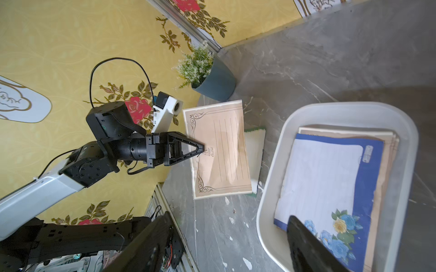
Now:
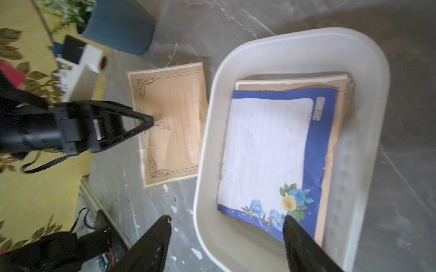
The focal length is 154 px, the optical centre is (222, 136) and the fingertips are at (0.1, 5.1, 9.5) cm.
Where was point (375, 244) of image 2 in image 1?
out of view
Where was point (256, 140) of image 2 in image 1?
[313, 172]
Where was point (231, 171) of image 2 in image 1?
[289, 193]
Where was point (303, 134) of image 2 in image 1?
[354, 171]
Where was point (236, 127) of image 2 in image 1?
[296, 160]
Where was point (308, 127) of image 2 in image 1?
[358, 166]
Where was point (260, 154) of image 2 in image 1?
[315, 183]
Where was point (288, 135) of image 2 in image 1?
[341, 171]
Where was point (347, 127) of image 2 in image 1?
[394, 171]
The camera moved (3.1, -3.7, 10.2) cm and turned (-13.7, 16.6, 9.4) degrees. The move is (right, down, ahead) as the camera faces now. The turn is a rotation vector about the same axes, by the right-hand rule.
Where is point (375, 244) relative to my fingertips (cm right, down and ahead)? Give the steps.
Match in image 1: out of view, so can't triangulate
Depth by eye ≈ 15.8 cm
Right of the camera ≈ 15.8 cm
Down from the camera ≈ 10.4 cm
From the fingertips = (right, down, depth) − fingertips = (15.8, 10.4, 15.8) − (0.1, 5.1, 9.5) = (15.7, 5.3, 6.3) cm
Between the fingers? no
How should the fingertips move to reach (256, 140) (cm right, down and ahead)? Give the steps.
Match in image 1: (313, 172)
Lens distortion: small, but non-square pixels can throw off triangulation
Depth by eye ≈ 20.8 cm
Right of the camera = (x − centre x) × depth ÷ focal length = (256 − 222) × 20.8 ÷ 154 = 4.6 cm
Down from the camera = (y − centre y) × depth ÷ focal length = (140 − 136) × 20.8 ÷ 154 = 0.5 cm
From the fingertips = (right, down, depth) − fingertips = (4.6, 0.5, 20.8) − (0.1, 5.1, 9.5) = (4.5, -4.6, 11.3) cm
Between the fingers? no
